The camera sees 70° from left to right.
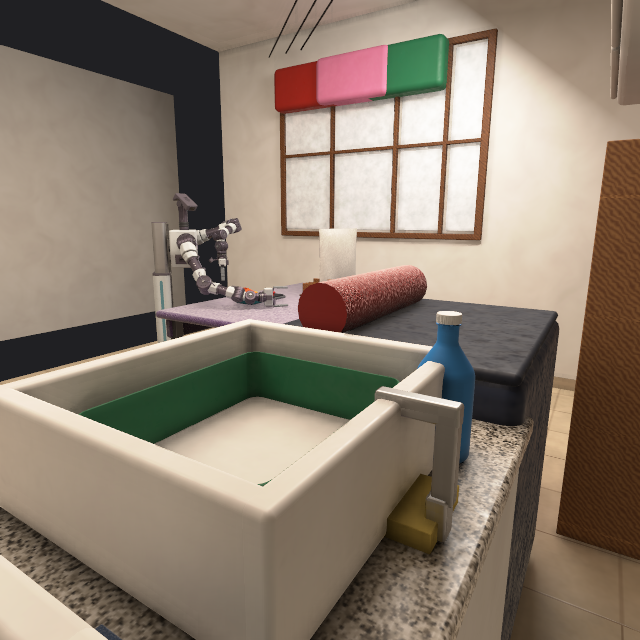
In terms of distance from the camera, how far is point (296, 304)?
297.6 centimetres

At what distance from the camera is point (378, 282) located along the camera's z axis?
1414 millimetres

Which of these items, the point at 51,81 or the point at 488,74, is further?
the point at 51,81

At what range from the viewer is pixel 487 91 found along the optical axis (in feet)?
11.260

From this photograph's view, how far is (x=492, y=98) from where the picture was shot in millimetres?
3450

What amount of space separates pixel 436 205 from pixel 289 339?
10.346ft

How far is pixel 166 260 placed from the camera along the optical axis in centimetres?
312.0

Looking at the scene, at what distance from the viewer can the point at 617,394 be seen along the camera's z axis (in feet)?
5.532

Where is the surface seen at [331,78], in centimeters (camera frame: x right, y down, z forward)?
(10.0, -209.2, 392.6)

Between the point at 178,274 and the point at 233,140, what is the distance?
2.635 meters

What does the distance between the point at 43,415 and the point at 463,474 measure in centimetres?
62.8

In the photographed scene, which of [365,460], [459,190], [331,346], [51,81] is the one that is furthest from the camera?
[51,81]

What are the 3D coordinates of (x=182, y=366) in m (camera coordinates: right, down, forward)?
(-0.273, 0.092, 0.899)

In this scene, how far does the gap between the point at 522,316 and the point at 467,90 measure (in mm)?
2741

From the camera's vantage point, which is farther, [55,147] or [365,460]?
[55,147]

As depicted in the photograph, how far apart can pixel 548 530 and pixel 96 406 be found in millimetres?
1941

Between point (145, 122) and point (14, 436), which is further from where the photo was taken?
point (145, 122)

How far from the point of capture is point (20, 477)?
60.0 centimetres

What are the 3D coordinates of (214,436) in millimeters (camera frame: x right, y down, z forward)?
(-194, 214, 833)

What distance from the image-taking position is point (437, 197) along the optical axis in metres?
3.792

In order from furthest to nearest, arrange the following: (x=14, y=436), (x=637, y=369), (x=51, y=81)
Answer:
1. (x=51, y=81)
2. (x=637, y=369)
3. (x=14, y=436)

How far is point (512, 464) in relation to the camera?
0.791 meters

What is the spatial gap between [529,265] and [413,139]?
1.411 m
